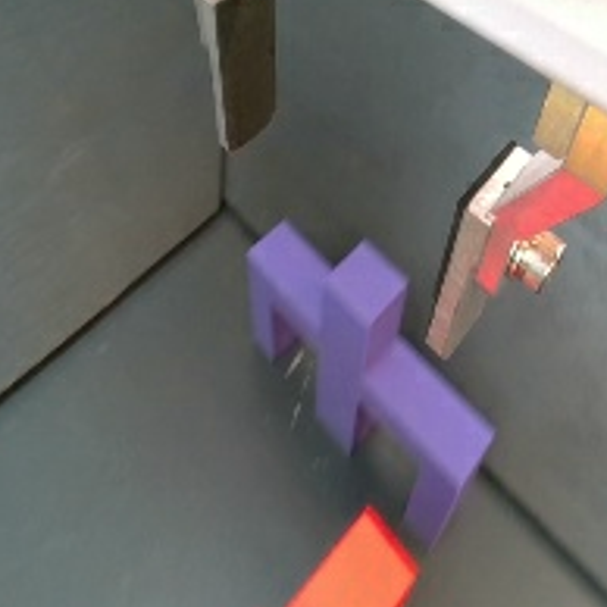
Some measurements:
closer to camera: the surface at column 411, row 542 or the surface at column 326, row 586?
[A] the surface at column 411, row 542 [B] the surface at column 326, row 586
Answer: [B]
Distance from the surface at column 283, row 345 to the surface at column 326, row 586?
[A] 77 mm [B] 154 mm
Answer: [B]
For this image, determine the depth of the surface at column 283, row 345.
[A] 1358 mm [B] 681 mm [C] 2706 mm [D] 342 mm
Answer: [D]
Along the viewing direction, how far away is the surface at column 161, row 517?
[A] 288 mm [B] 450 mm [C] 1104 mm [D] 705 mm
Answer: [A]
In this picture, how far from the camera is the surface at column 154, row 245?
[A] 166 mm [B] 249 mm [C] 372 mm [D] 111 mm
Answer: [C]
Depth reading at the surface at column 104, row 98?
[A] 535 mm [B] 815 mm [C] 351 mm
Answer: [C]
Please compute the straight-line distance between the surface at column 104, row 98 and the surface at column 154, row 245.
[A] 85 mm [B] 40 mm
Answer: [A]
